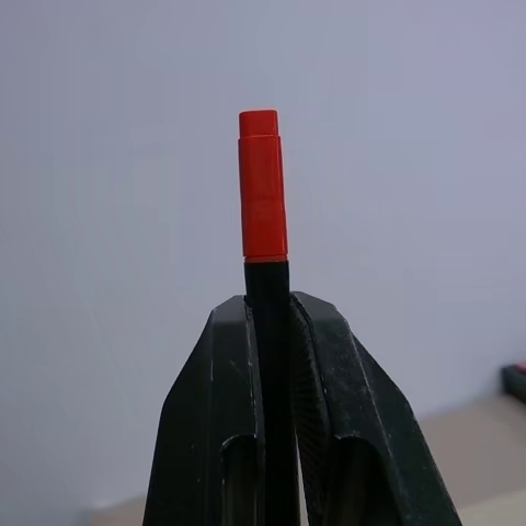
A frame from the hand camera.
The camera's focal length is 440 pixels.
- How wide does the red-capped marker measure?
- 1.0 cm
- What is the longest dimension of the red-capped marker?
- 3.6 cm
